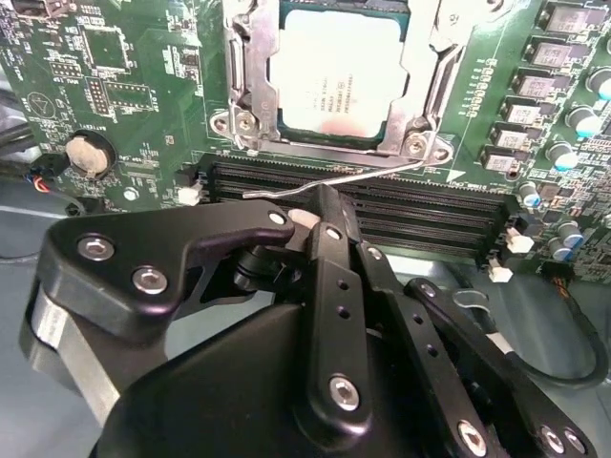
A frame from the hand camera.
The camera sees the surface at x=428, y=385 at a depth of 7.4cm.
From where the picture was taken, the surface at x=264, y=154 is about 17.1cm away.
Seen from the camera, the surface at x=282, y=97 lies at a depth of 14.6cm.
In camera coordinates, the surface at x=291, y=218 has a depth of 12.7cm.
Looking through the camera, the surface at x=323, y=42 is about 13.0cm away.
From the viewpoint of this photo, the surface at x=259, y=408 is 6.1cm away.
